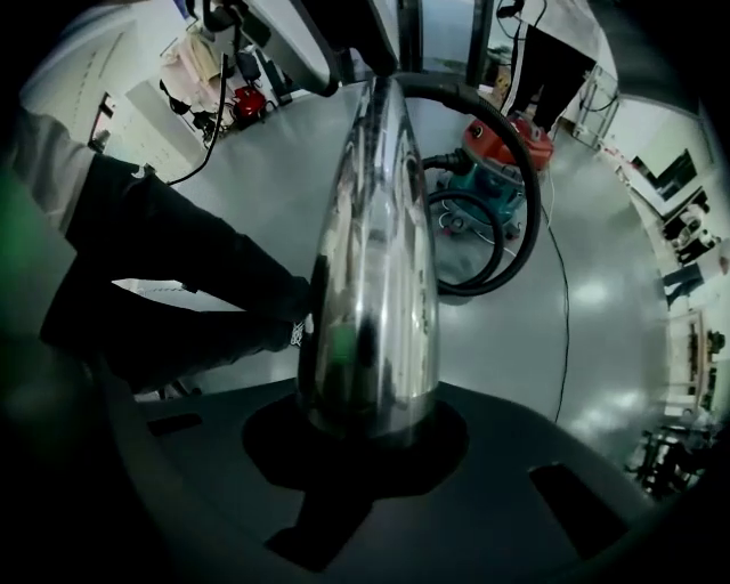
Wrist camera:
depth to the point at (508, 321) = 56.9 centimeters
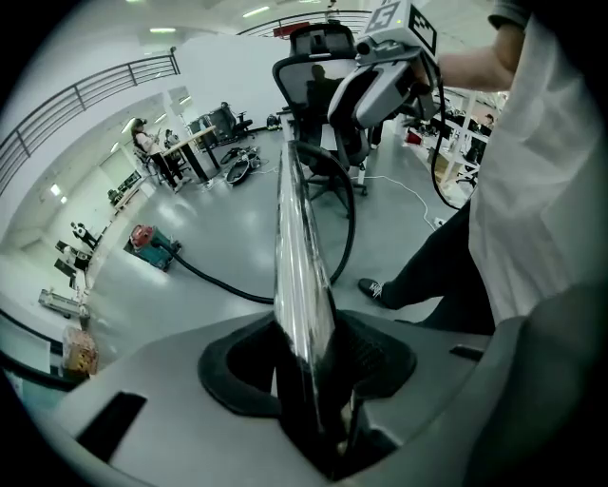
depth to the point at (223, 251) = 117.4 centimeters
